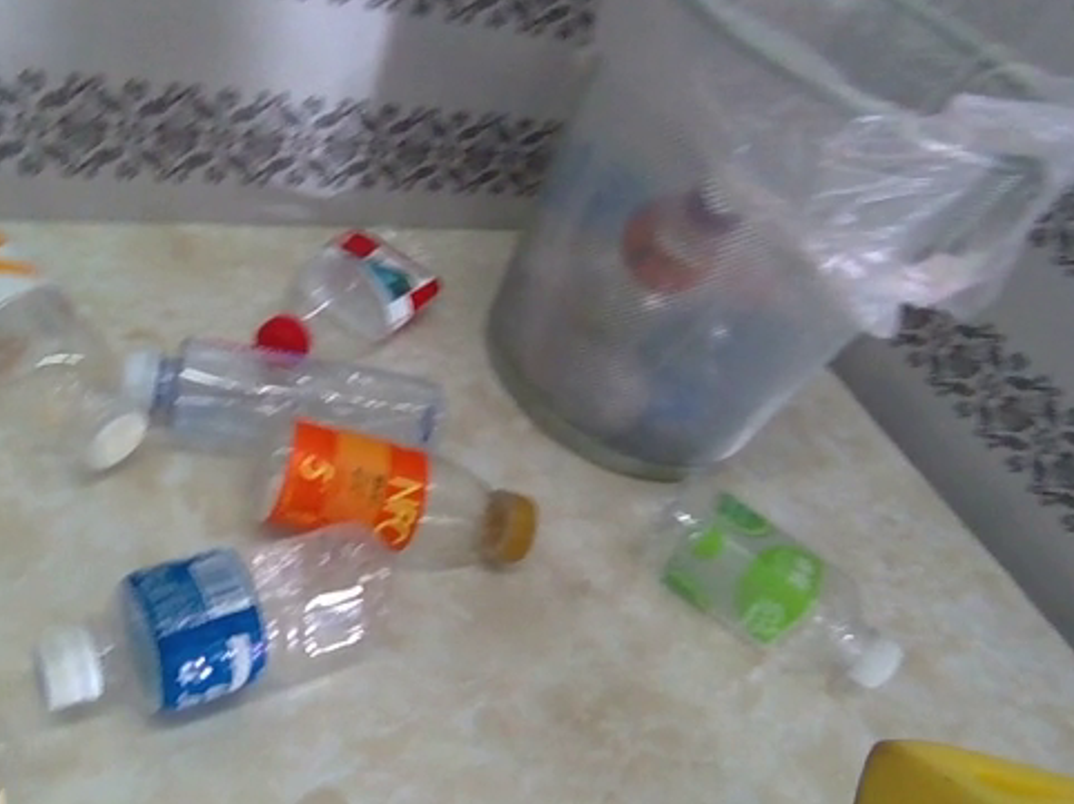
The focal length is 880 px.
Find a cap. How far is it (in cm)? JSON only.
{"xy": [67, 662], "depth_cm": 35.3}
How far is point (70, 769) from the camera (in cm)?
36.9
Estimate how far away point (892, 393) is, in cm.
78.1
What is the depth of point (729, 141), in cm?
41.7
